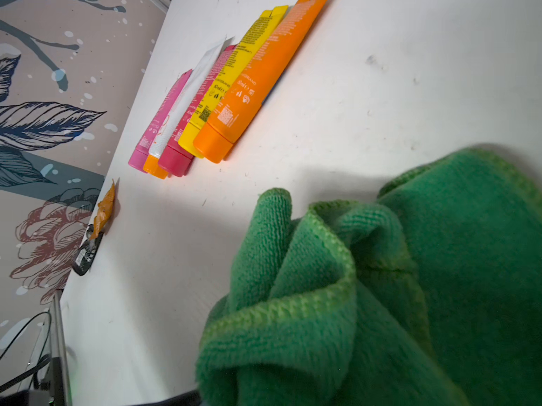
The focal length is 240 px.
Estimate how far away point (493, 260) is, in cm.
6.2
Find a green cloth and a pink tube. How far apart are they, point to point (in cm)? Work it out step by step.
Green cloth: at (423, 297), depth ≈ 6.3 cm
Pink tube: at (137, 160), depth ≈ 28.5 cm
Difference across the image ≈ 20.0 cm
Depth difference = 28.5 - 6.3 = 22.2 cm
Total distance = √(difference across the image² + depth difference²) = √(20.0² + 22.2²) = 29.9 cm
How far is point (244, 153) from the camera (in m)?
0.167
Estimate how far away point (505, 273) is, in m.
0.060
